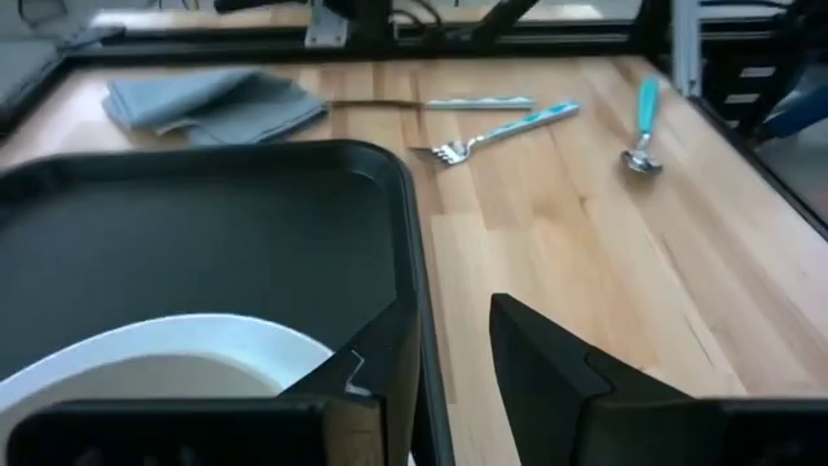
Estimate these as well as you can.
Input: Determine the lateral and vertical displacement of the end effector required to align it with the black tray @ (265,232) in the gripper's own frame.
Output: The alignment correction needed for the black tray @ (265,232) in the end effector's frame is 5.0 inches left and 2.0 inches down.
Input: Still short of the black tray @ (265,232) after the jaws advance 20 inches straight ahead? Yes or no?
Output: No
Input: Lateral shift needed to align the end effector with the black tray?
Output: 5.0 inches left to line up with the black tray.
